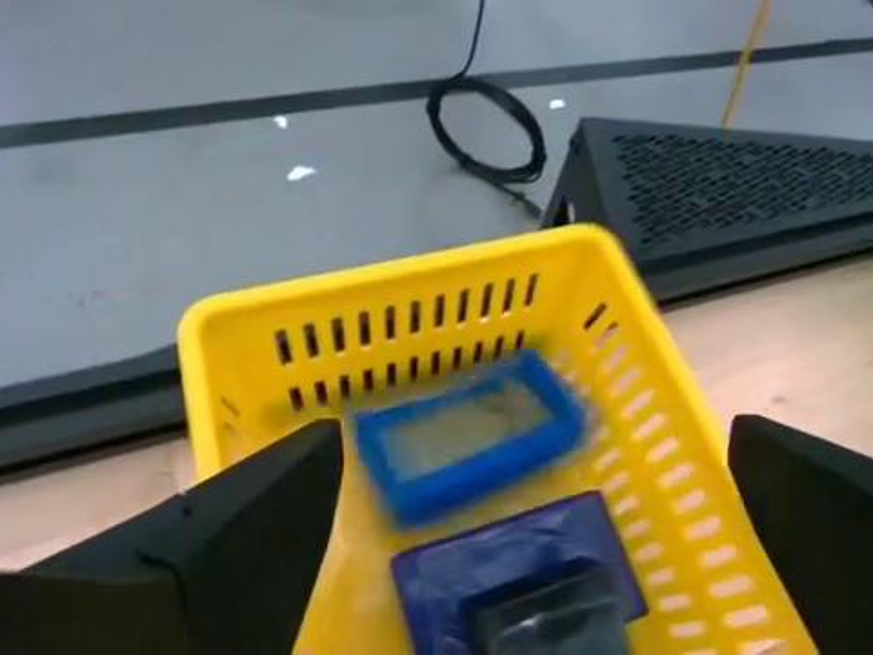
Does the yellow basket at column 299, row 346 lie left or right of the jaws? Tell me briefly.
Left for the yellow basket.
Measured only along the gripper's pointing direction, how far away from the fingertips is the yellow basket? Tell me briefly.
4.5 centimeters.
